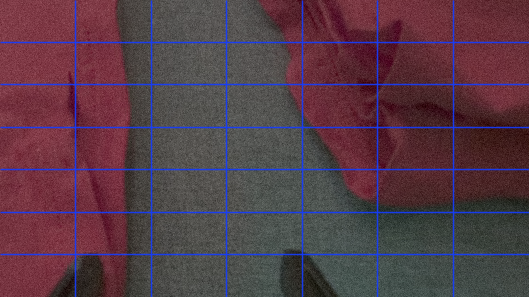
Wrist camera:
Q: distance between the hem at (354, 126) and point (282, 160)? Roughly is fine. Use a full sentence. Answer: In the real scene, the hem at (354, 126) and point (282, 160) are separated by 1 in, point to point.
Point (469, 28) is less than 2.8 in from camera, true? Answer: No
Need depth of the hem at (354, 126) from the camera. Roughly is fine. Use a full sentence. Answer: The distance from the camera to the hem at (354, 126) is 6 in.
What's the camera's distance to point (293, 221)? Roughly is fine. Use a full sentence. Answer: The estimated depth of point (293, 221) from the camera is 5 in.
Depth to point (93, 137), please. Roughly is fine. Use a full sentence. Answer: From where the picture was taken, point (93, 137) is about 5 in away.
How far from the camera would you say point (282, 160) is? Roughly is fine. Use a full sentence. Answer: Point (282, 160) has a depth from the camera of 6 in.
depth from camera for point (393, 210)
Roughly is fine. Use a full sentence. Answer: The camera is separated from point (393, 210) by 5 in.
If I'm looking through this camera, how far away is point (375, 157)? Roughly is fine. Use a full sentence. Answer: Along the camera's viewing axis, point (375, 157) is 5 in out.
